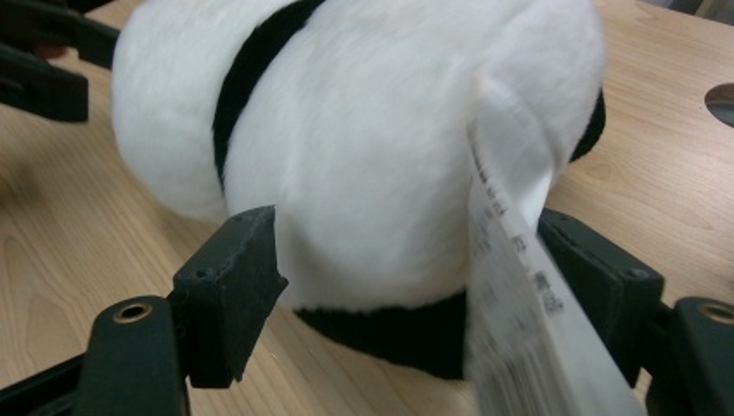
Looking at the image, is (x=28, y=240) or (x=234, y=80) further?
(x=28, y=240)

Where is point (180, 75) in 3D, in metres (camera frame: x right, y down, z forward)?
(-0.078, -0.056, 0.157)

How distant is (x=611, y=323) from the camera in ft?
0.223

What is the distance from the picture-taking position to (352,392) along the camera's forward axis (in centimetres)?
16.8

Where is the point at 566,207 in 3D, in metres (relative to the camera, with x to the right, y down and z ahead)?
(0.113, -0.001, 0.209)

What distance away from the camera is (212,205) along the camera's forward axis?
0.184 meters

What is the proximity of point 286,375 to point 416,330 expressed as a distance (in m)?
0.065

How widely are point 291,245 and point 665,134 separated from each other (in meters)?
0.240

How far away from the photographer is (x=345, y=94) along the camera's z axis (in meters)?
0.115

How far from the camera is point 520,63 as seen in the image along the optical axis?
103 mm

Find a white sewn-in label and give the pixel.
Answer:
[509, 286]

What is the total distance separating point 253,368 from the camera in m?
0.179

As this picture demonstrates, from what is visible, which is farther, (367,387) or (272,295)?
(367,387)

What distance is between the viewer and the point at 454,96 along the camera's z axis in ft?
0.335

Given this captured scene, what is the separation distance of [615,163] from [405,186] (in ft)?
0.591

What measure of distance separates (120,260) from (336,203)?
17.5 centimetres

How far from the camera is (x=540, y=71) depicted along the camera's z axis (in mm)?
104

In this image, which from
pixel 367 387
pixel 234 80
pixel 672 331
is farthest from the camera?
pixel 367 387
